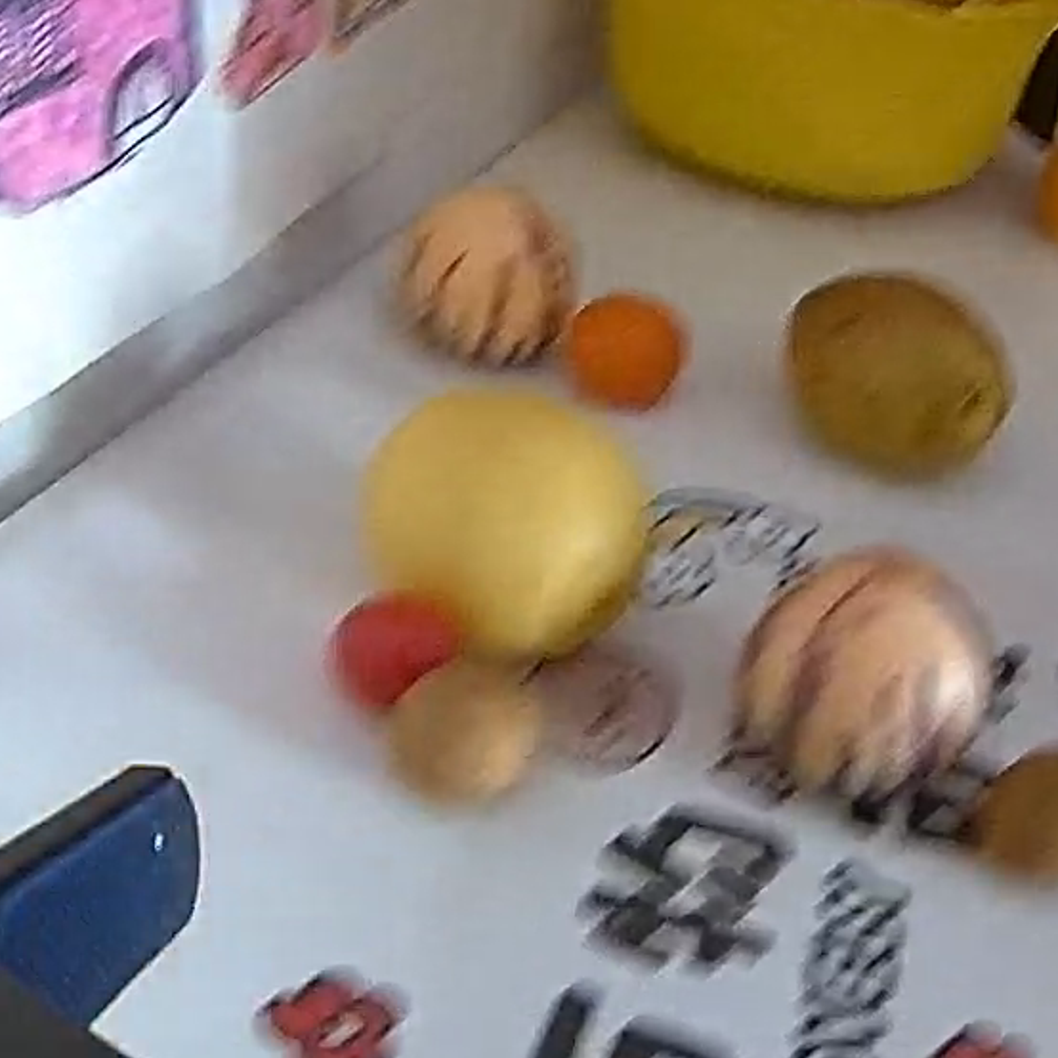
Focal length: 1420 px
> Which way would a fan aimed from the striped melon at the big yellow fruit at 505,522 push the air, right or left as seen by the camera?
left
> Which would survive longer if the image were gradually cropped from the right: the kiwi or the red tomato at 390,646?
the red tomato
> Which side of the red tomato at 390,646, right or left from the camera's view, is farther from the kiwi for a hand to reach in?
left
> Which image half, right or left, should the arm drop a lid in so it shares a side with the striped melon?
right
